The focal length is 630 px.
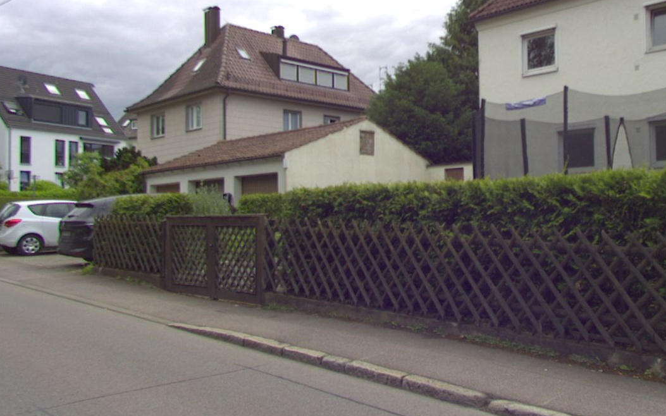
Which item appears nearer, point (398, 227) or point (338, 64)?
point (398, 227)

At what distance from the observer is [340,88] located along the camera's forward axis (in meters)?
35.9

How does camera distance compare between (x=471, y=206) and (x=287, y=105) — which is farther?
(x=287, y=105)

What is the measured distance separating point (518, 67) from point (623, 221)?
1294 cm

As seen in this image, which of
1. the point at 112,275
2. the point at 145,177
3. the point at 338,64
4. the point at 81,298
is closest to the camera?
the point at 81,298

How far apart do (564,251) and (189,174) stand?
17491 mm

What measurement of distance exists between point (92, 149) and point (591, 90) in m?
55.3

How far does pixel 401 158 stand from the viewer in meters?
21.0

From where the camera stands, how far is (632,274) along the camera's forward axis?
5457mm

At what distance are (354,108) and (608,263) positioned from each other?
29.6 meters

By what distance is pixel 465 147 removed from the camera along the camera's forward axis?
2266cm

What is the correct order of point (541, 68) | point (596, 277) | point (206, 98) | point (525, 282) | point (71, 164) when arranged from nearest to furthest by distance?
point (596, 277), point (525, 282), point (541, 68), point (206, 98), point (71, 164)

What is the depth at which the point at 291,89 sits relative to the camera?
107ft

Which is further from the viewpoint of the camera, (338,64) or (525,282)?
(338,64)

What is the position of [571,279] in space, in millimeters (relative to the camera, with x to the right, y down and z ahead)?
(2245, 655, 5726)

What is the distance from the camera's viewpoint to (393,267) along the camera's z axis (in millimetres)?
7973

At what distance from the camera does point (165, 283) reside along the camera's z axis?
12.0 metres

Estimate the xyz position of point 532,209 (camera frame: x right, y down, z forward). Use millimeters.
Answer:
(2100, 20, 6417)

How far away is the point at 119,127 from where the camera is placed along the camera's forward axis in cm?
6613

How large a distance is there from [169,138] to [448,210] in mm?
28170

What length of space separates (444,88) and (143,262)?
14370mm

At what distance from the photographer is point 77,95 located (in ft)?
218

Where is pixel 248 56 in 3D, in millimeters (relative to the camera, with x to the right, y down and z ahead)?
(-4259, -7579, 33139)
